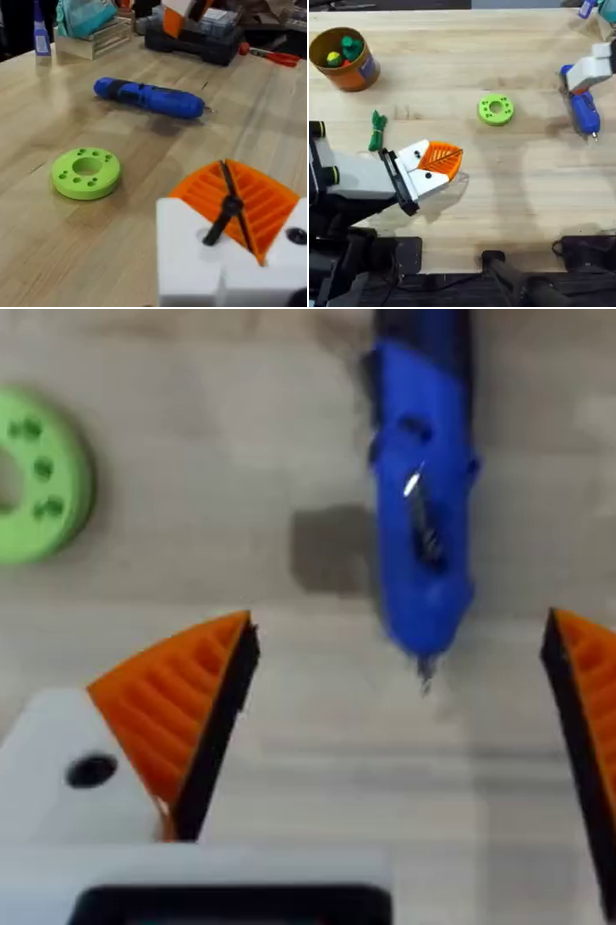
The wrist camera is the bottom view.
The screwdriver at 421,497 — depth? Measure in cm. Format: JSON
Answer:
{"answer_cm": 29.1}
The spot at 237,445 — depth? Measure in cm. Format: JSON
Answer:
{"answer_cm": 34.4}
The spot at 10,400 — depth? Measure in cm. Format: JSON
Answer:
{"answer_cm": 33.0}
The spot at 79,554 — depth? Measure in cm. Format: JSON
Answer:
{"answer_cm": 37.1}
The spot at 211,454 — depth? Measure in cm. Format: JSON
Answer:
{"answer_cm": 34.7}
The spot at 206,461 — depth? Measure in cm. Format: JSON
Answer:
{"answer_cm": 34.8}
